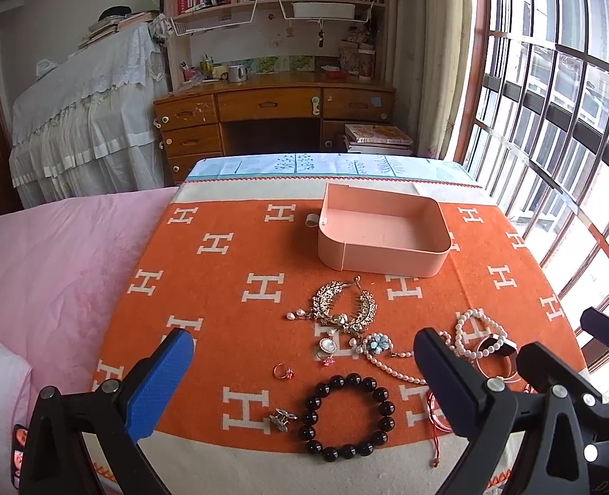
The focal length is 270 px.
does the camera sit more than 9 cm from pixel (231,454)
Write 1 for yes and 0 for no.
1

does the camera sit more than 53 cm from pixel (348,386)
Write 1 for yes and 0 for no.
0

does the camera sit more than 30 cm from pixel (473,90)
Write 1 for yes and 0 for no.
1

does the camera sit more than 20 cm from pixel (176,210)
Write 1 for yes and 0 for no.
1

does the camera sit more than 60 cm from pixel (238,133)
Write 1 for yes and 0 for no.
1

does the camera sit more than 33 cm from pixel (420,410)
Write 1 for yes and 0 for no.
0

